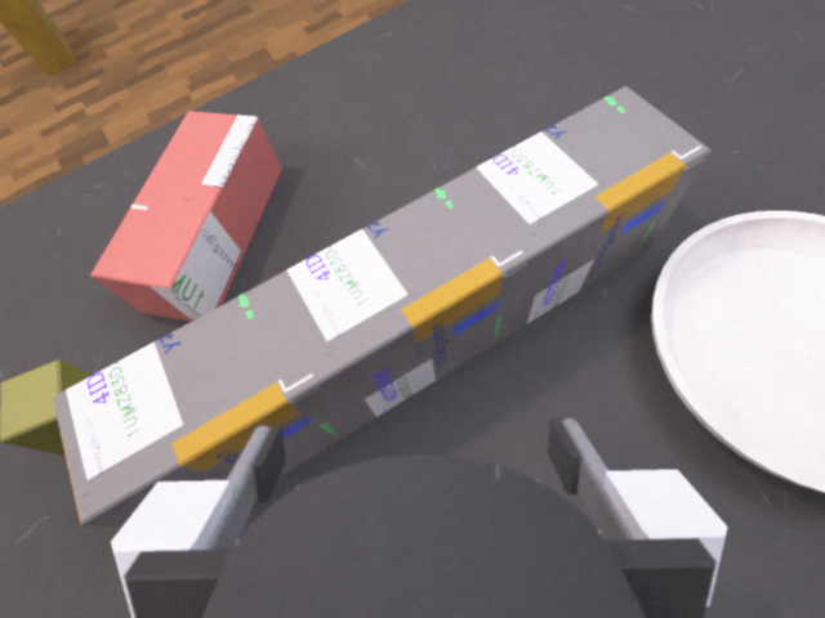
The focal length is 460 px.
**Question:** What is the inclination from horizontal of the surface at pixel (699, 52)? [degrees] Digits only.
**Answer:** 0

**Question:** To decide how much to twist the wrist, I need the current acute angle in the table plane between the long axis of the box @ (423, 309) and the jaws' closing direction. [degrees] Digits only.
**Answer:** 30

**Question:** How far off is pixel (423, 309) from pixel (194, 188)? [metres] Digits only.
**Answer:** 0.14

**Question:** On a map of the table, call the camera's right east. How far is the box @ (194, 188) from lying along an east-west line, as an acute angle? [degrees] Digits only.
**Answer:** 77

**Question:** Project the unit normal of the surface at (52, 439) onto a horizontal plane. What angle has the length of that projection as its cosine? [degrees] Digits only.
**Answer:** 0

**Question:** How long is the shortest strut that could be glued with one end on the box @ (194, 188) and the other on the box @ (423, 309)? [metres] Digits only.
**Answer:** 0.04

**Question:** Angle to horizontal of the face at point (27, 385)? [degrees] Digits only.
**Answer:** 0

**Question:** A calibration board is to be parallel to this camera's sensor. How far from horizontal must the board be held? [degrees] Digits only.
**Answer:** 27

